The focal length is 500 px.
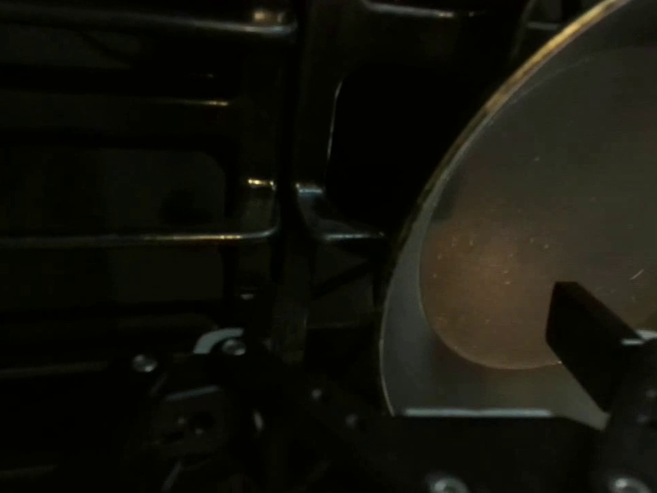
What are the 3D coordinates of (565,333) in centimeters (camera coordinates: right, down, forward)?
(7.0, 2.6, 15.1)

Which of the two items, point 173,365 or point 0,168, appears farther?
point 0,168

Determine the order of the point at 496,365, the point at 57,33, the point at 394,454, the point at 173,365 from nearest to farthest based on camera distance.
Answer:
1. the point at 394,454
2. the point at 173,365
3. the point at 57,33
4. the point at 496,365

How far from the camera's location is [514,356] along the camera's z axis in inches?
8.84

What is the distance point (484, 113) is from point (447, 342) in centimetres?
11.4

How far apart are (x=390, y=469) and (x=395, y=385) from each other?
0.339ft

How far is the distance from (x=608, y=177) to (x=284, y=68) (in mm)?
125

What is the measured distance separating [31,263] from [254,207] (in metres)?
0.089

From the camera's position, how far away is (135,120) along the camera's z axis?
0.171 meters

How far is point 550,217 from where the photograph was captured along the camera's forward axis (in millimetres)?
191

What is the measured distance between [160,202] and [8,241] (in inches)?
2.11

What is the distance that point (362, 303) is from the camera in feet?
0.777

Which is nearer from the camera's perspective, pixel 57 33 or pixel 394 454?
pixel 394 454

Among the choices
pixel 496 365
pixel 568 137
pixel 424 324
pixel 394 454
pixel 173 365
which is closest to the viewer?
pixel 394 454

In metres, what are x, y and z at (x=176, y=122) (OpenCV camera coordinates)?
(-0.053, -0.044, 0.175)

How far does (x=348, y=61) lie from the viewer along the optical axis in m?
0.177

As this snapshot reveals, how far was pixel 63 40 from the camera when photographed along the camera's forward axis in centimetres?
15.4

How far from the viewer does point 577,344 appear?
0.144 metres

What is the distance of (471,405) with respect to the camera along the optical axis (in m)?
0.216

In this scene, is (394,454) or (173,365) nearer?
(394,454)

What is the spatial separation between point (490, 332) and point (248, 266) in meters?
0.106

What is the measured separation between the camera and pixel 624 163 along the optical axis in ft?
0.614

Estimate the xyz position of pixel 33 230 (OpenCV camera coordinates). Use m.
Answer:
(-0.090, -0.005, 0.152)
